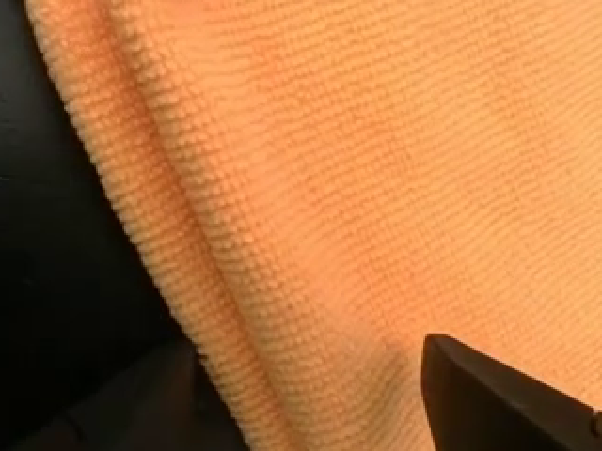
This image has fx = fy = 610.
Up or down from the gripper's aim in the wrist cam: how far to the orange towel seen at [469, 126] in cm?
3.9 cm up in the wrist view.
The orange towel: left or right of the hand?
Should be right.
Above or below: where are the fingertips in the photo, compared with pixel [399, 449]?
In the photo, the fingertips are above pixel [399, 449].
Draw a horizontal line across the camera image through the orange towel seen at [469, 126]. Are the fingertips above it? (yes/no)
No.
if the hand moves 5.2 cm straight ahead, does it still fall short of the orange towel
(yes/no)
no
